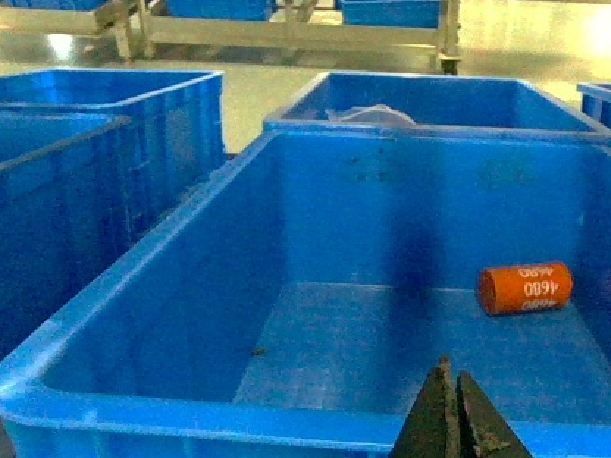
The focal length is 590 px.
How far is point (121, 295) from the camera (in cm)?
24.5
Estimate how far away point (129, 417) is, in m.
0.168
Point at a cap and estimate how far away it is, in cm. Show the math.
Location: (525, 285)
Endpoints: (477, 293), (572, 284)
Apparent span = sqrt((572 - 477)**2 + (293 - 284)**2) = 95 px
True span ~ 8.9 cm
Depth = focal length * true span / apparent span = 590 * 8.9 / 95 = 55.3 cm
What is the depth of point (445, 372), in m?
0.101
